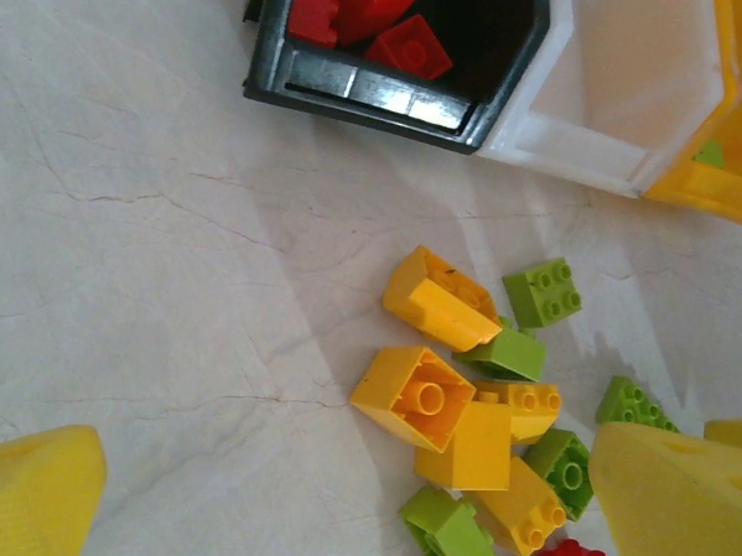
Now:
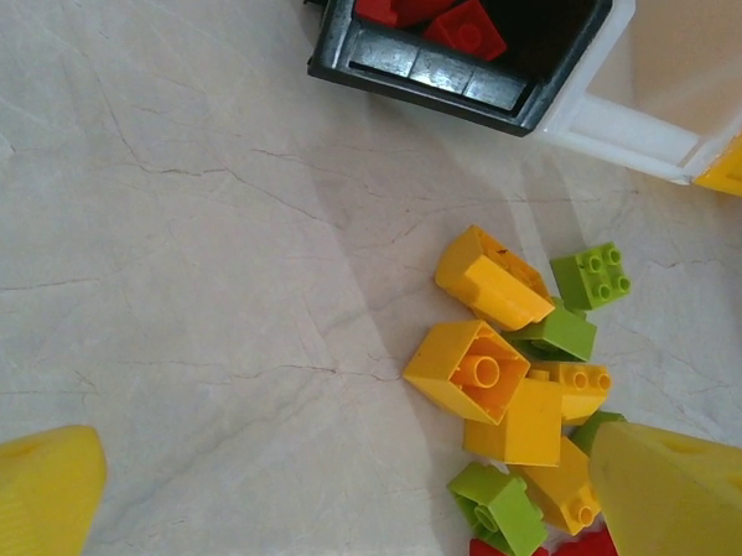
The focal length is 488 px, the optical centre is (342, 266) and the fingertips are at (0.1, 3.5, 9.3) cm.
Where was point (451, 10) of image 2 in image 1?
[394, 27]
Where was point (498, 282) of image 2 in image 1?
[444, 305]
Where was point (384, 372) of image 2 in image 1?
[330, 398]
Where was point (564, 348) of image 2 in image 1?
[512, 369]
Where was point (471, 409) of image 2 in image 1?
[415, 437]
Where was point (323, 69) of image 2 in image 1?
[259, 92]
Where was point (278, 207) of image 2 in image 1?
[217, 232]
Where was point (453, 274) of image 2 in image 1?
[399, 297]
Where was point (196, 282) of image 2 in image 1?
[129, 314]
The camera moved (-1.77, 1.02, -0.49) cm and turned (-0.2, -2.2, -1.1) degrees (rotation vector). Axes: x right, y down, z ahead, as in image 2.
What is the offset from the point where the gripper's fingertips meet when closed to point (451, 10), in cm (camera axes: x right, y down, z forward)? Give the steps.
In image 1: (394, 27)
Lens distortion: small
Without the rotation = (394, 27) rotated by (0.2, 2.2, 1.1) degrees = (418, 25)
Disparity in x = 418 − 451 = -33 px
Pixels from centre = 418 − 342 = 76 px
Depth = (focal length × move right − pixels from centre × move ahead) / disparity = (488 × (-1.77) − 76 × (-0.49)) / (-33) = (-863.76 − (-37.24)) / (-33) = -826.52 / (-33) = 25.0 cm
Right of the camera ≈ 5.7 cm
Down from the camera ≈ -13.2 cm
From the fingertips = (right, down, depth) − fingertips = (5.7, -13.2, 25.0) − (0.1, 3.5, 9.3) = (5.6, -16.7, 15.7) cm
If I closed now, would that point be between the fingertips? no
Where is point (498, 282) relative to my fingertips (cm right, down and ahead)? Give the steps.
In image 1: (444, 305)
Lens distortion: small
Without the rotation = (444, 305) rotated by (0.2, 2.2, 1.1) degrees = (463, 306)
Disparity in x = 463 − 498 = -35 px
Pixels from centre = 463 − 342 = 121 px
Depth = (focal length × move right − pixels from centre × move ahead) / disparity = (488 × (-1.77) − 121 × (-0.49)) / (-35) = (-863.76 − (-59.29)) / (-35) = -804.47 / (-35) = 23.0 cm
Right of the camera = (x − centre x) × depth / focal length = (498 − 342) × 23.0 / 488 = 7.4 cm
Down from the camera = (y − centre y) × depth / focal length = (282 − 266) × 23.0 / 488 = 0.8 cm
From the fingertips = (right, down, depth) − fingertips = (7.4, 0.8, 23.0) − (0.1, 3.5, 9.3) = (7.3, -2.7, 13.7) cm
If I closed now, would that point be between the fingertips? no
